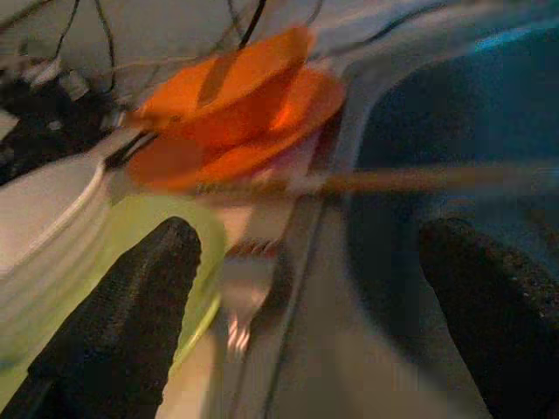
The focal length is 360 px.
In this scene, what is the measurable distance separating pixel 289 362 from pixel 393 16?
0.400 meters

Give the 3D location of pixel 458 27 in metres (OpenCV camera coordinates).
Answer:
(0.179, -0.190, 0.351)

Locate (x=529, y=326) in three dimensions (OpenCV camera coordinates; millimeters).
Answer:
(44, 20, 62)

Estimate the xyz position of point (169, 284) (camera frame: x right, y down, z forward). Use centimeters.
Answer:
(-2.6, 1.6, 8.3)

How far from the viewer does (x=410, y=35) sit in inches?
15.10

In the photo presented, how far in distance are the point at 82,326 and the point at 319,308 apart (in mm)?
113

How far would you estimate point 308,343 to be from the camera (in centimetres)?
14.7

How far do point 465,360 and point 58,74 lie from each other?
63.0 cm

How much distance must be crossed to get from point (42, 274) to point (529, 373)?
0.591 ft

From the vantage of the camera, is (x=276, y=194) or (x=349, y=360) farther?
(x=276, y=194)

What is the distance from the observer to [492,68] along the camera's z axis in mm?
316

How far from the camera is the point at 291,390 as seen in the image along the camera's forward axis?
135 mm

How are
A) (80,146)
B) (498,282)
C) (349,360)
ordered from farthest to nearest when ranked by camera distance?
(80,146), (349,360), (498,282)

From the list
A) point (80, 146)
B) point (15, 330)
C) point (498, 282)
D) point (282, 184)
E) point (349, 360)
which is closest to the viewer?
point (498, 282)

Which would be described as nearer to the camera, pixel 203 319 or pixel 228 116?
pixel 203 319

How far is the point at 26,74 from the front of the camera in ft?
1.684

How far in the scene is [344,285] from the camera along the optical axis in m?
0.166

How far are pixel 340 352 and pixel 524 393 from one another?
3.24 inches

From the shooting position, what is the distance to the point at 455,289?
0.279ft

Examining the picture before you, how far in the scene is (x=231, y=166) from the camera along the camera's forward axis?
11.62 inches

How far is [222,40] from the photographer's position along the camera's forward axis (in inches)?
17.95

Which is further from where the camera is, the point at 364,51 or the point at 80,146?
the point at 80,146

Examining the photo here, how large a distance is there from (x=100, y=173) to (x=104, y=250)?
0.047 m
